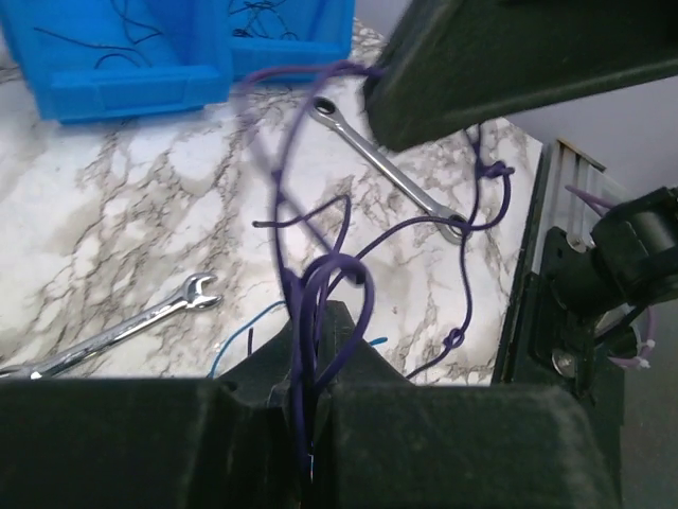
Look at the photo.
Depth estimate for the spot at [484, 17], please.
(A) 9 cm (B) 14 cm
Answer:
A
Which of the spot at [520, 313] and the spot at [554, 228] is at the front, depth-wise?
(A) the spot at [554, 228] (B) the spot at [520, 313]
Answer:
B
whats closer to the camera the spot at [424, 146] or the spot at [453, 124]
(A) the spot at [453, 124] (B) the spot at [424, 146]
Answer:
A
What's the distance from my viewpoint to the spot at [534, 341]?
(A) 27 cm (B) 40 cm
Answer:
B
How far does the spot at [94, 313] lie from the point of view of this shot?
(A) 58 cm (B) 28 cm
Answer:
B
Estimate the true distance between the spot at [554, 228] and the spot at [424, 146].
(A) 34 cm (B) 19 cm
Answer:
B
